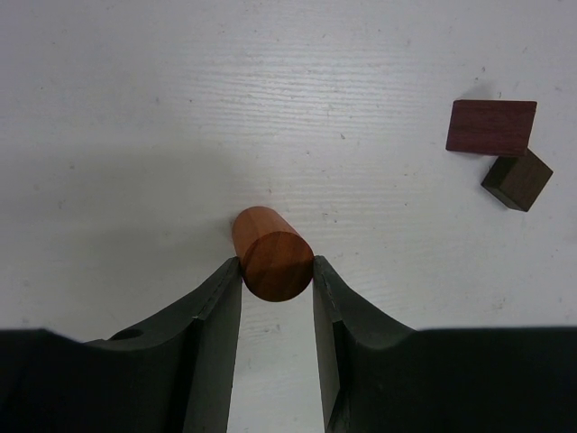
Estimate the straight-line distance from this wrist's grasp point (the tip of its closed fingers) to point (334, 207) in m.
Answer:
0.065

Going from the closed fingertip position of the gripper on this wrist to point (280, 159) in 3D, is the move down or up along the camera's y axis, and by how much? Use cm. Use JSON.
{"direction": "up", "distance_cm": 5.1}

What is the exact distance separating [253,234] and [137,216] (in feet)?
0.228

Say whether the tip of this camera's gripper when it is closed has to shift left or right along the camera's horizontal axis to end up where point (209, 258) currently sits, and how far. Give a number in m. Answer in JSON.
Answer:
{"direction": "left", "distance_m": 0.038}

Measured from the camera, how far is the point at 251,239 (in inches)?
5.56

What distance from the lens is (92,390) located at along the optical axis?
1.60 inches

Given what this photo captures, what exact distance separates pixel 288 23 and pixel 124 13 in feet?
0.247

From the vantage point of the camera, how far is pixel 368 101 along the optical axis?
19.3cm

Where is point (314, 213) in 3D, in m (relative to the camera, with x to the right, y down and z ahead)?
(0.013, -0.003, 0.199)

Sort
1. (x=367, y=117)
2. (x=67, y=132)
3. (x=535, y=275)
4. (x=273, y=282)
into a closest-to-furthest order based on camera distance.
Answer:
(x=273, y=282) < (x=67, y=132) < (x=367, y=117) < (x=535, y=275)

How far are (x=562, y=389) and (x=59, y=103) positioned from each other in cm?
19.2

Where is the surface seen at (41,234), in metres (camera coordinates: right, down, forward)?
(-0.118, 0.007, 0.167)

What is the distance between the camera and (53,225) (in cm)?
16.8

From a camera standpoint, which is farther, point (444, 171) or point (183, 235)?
point (444, 171)

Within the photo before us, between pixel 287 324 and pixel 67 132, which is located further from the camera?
pixel 287 324

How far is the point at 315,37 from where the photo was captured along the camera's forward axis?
0.588 ft

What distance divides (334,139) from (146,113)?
0.095 metres

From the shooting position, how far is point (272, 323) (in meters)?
0.207

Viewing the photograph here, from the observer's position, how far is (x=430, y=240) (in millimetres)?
221

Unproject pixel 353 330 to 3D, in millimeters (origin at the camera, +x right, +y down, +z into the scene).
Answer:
(13, 23, 73)

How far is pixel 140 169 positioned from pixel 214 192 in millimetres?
37

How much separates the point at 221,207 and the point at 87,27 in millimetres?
100

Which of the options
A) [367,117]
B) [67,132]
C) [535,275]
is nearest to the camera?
[67,132]

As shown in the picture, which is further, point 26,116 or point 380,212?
point 380,212

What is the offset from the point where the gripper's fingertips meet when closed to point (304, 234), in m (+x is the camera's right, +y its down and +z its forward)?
(0.013, -0.010, 0.051)

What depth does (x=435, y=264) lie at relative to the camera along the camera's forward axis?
226mm

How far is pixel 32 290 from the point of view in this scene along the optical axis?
6.75 inches
